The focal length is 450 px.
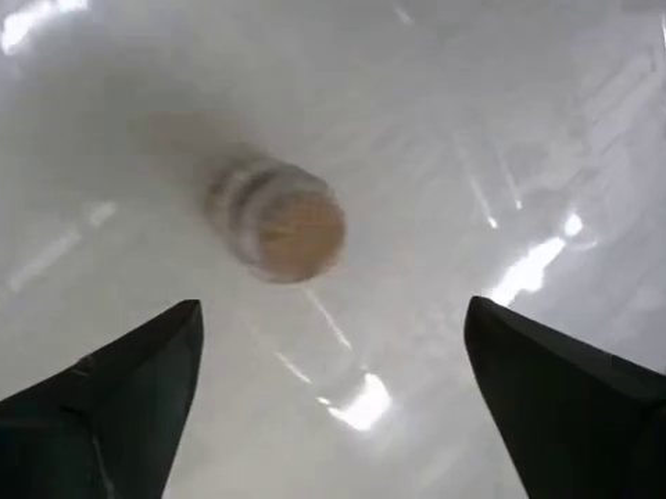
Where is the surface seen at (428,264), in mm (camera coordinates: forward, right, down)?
(258, 53, 8)

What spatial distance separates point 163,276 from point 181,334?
0.106 meters

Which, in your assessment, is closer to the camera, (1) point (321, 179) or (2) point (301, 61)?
(2) point (301, 61)

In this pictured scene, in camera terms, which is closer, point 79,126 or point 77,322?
point 79,126

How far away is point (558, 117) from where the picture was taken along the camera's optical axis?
0.892ft

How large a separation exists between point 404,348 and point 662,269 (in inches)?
10.38

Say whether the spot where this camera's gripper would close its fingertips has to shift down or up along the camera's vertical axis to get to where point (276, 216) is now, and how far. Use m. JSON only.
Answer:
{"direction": "up", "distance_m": 0.028}

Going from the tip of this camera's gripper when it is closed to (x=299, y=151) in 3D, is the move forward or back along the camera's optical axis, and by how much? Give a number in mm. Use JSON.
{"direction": "forward", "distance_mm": 88}

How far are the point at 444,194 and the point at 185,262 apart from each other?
14.1 centimetres

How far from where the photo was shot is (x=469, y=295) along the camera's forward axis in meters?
0.283

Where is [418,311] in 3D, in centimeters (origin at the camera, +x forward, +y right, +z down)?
(26.6, 4.9, 3.6)

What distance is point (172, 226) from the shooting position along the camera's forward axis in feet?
0.594

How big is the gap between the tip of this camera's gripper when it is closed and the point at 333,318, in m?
0.129

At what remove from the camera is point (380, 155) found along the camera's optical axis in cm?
22.0

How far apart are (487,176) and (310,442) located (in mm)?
182

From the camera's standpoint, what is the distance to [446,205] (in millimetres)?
251

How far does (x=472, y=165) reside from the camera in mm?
251

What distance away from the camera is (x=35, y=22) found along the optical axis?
13.8cm

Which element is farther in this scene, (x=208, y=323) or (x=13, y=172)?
(x=208, y=323)

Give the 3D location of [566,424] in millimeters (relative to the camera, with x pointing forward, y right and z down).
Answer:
(76, 38, 29)

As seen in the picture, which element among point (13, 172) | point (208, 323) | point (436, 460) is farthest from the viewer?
point (436, 460)

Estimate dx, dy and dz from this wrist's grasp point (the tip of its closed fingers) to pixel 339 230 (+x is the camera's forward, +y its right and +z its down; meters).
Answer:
(0.041, -0.001, -0.024)

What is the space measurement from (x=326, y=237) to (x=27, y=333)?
4.87 inches

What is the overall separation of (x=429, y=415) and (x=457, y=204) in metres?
0.143

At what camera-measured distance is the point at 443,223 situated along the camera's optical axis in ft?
0.833

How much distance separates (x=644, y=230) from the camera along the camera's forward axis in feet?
1.175

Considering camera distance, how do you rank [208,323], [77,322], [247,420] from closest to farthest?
[77,322] < [208,323] < [247,420]
